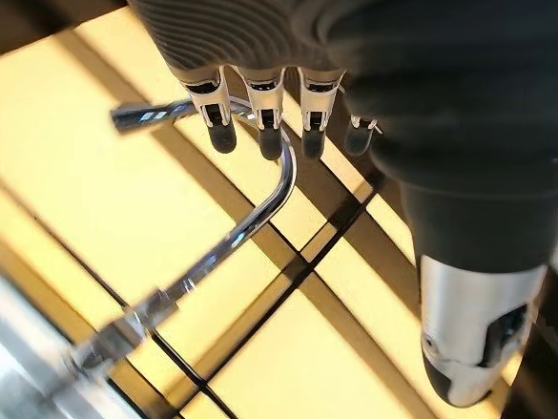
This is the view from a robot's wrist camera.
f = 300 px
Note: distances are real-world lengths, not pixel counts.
The distance separating point (258, 258) and point (267, 21) is roughly 541 mm.
Comparing point (312, 116) with point (419, 240), the nearer to the camera is point (419, 240).
Relative to point (339, 10), point (264, 142) is further back by 139 mm.
The distance from the camera to point (267, 21) comes out to 73 mm.
The camera sees point (92, 94) at a depth of 582 mm.
The distance from point (264, 142) to point (339, 10) is 141 mm.
The image puts point (258, 258) at a depth of 593 mm.
